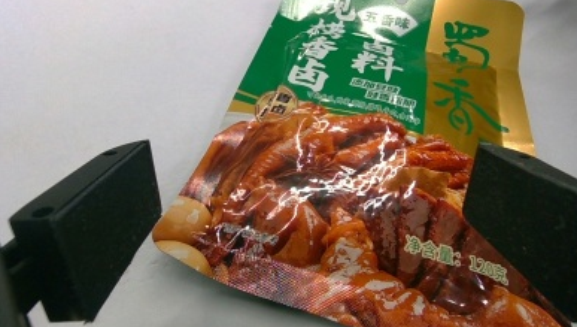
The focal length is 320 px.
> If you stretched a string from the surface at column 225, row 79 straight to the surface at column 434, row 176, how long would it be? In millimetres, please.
Around 138 millimetres, point to point.
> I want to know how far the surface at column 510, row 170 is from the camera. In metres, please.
Maybe 0.08 metres.
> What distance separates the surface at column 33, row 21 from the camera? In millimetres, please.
250 millimetres or so.
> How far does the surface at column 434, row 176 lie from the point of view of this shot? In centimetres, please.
It's about 15 centimetres away.
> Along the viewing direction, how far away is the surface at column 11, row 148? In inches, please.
Roughly 7 inches.
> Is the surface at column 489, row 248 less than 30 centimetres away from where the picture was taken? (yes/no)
yes
